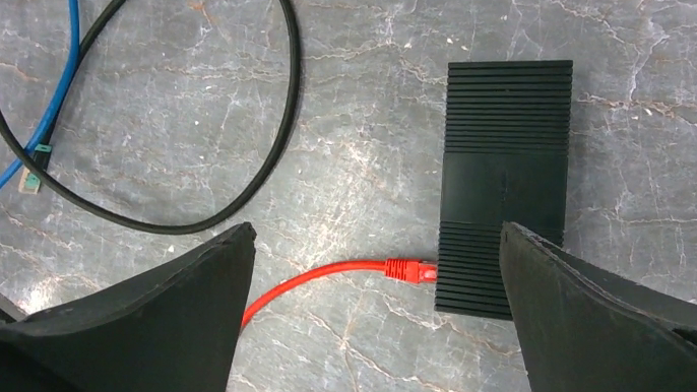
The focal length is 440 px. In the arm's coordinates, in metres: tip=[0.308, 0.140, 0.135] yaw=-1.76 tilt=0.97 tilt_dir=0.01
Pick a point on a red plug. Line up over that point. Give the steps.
Red plug: pixel (407, 270)
Going straight down, the gripper lands at: (436, 220)
Gap right in the picture ≈ -0.015 m
Gap up in the picture ≈ -0.029 m
Picture right, in the arm's axes = (cos(yaw), sin(yaw)) = (cos(-1.76), sin(-1.76)) = (-0.188, -0.982)
Picture up, in the arm's axes = (-sin(yaw), cos(yaw)) = (0.982, -0.188)
Move = gap right × picture right + gap up × picture up = -0.015 × (-0.188, -0.982) + (-0.029) × (0.982, -0.188) = (-0.026, 0.020) m
New position = tip + move = (0.308, 0.140) + (-0.026, 0.020) = (0.282, 0.160) m
Distance to move = √((-0.026)² + 0.020²) = 0.033 m
Lined up to begin with (within 0.02 m)? 0.033 ≥ 0.02, so no
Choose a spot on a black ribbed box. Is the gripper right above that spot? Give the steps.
Black ribbed box: pixel (509, 95)
Going straight down, the gripper lands at: (436, 220)
Gap right in the picture ≈ 0.044 m
Gap up in the picture ≈ 0.067 m
Picture right, in the arm's axes = (cos(yaw), sin(yaw)) = (cos(-1.76), sin(-1.76)) = (-0.188, -0.982)
Picture up, in the arm's axes = (-sin(yaw), cos(yaw)) = (0.982, -0.188)
Move = gap right × picture right + gap up × picture up = 0.044 × (-0.188, -0.982) + 0.067 × (0.982, -0.188) = (0.058, -0.056) m
New position = tip + move = (0.308, 0.140) + (0.058, -0.056) = (0.366, 0.084) m
Distance to move = √(0.058² + (-0.056)²) = 0.081 m
Lined up (within 0.02 m)? 0.081 ≥ 0.02, so no
